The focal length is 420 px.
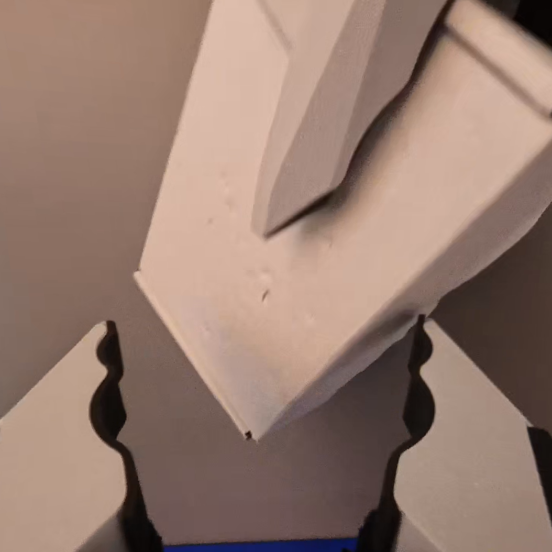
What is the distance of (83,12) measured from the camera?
0.232 metres

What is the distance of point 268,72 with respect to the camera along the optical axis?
12.7 cm

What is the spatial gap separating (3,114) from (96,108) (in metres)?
0.053

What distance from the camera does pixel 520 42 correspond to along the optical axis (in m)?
0.090

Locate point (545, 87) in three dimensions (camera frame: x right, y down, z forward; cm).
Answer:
(5.0, -3.3, 8.7)

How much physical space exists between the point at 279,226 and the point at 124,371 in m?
0.200

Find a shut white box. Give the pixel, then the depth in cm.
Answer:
(309, 265), 12.8 cm

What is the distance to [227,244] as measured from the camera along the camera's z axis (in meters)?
0.149

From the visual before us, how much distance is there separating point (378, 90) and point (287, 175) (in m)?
0.026

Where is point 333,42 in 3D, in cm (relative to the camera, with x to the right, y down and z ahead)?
(1.1, -4.2, 9.0)

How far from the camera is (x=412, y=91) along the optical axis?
10.4 cm

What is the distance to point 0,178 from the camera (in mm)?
254

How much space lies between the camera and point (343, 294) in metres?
0.121

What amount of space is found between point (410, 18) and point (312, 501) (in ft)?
0.929

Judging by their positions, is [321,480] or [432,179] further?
[321,480]

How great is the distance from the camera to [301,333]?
0.134 meters
